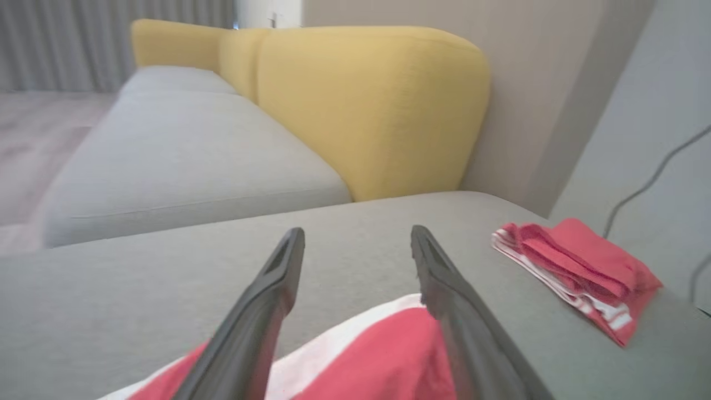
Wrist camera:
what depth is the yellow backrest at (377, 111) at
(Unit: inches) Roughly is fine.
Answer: About 23 in.
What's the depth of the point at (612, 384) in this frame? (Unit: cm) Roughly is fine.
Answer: It's 23 cm away.
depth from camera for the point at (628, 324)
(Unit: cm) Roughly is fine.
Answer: About 28 cm from the camera.
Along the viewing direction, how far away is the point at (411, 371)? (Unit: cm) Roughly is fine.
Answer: It's about 14 cm away.
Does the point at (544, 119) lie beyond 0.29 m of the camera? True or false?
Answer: True.
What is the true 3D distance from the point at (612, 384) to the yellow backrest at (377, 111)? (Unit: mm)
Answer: I get 554 mm.
